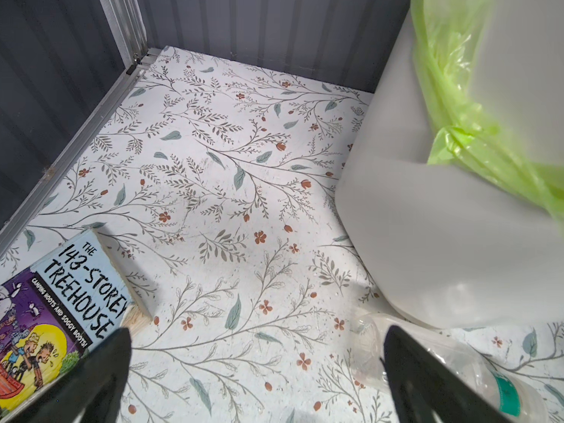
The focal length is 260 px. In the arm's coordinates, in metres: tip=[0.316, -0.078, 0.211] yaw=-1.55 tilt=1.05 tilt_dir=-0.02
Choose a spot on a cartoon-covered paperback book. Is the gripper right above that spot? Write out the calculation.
Cartoon-covered paperback book: at (11, 323)
Spot straight below the gripper: (241, 364)
Error right in the picture: about -0.221 m
Error up in the picture: about 0.033 m
Picture right, in the arm's axes = (cos(yaw), sin(yaw)) = (cos(-1.55), sin(-1.55)) = (0.021, -1.000)
Picture up, in the arm's axes = (-sin(yaw), cos(yaw)) = (1.000, 0.021)
Move = error right * picture right + error up * picture up = -0.221 * (0.021, -1.000) + 0.033 * (1.000, 0.021) = (0.028, 0.222) m
New position = tip + move = (0.316, -0.078) + (0.028, 0.222) = (0.344, 0.144) m
Distance to move = sqrt(0.028^2 + 0.222^2) = 0.224 m
Lined up (within 0.02 m)? 0.224 >= 0.02, so no
